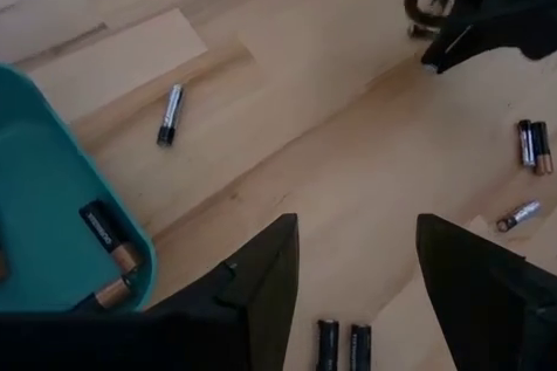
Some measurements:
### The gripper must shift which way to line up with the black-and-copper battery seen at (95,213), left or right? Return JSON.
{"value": "left"}

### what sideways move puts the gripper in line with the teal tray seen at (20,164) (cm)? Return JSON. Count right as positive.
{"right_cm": -19.8}

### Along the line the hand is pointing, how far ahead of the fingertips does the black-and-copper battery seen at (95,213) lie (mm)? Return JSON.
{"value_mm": 103}

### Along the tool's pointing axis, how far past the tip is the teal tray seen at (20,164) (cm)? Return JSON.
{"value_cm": 12.0}

